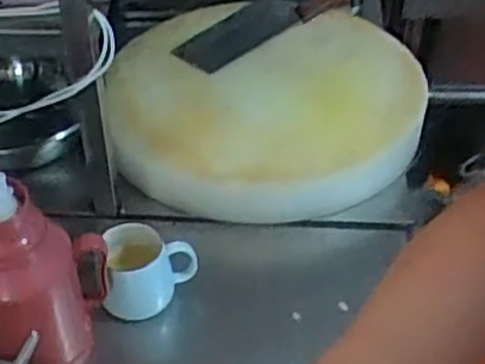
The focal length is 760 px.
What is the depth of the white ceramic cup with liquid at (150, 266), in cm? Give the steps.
Opposite edges: (136, 222), (136, 322)
True size ≈ 11.6 cm
Size in the image = 322 - 222 = 100 px
Distance from the camera = focal length * true size / size in the image = 760 * 11.6 / 100 = 88.2 cm
